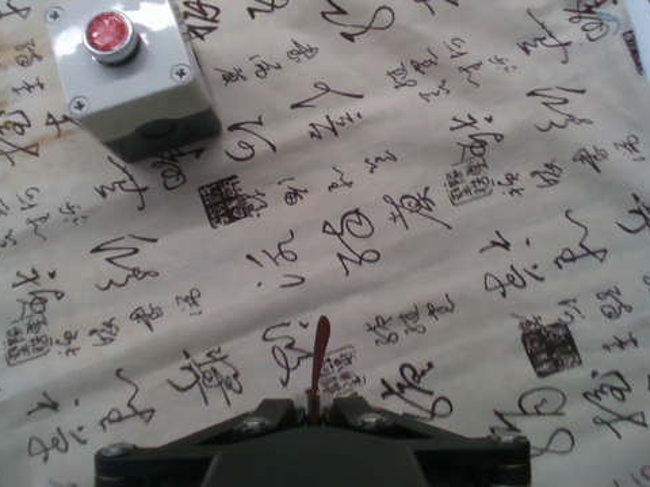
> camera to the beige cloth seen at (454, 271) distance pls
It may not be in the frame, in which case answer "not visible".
15.8 inches
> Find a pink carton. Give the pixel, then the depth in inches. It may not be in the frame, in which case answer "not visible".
not visible
